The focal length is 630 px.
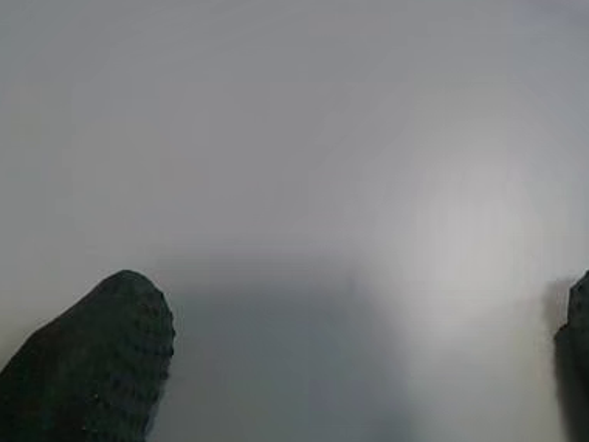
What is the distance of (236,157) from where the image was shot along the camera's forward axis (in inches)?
4.82

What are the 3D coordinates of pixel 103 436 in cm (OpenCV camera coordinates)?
(-2.2, 2.5, 7.1)

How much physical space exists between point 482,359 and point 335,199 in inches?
1.52

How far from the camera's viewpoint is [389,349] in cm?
9.9

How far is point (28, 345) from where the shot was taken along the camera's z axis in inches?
3.05

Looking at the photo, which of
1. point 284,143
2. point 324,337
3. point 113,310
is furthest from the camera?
point 284,143

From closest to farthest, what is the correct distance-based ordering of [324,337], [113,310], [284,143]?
[113,310]
[324,337]
[284,143]

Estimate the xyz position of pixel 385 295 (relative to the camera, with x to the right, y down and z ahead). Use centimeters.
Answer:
(1.5, 1.2, 10.4)

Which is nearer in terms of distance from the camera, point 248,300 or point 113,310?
point 113,310

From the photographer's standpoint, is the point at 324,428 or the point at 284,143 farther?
the point at 284,143

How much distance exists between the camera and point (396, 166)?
11.9cm

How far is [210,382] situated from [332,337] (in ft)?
0.07

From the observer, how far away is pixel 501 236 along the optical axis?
0.11 meters

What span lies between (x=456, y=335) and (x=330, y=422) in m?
0.03

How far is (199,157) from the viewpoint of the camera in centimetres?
12.3

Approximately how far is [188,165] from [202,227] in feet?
0.05

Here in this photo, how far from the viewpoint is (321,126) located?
0.415 ft

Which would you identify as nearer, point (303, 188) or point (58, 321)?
point (58, 321)

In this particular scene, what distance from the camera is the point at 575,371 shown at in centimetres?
9.4

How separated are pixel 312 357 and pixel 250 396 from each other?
11 mm

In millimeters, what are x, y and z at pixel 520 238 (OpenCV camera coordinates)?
(39, 3, 109)

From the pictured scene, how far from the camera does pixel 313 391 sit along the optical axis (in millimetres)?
96

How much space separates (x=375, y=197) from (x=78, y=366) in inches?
2.53
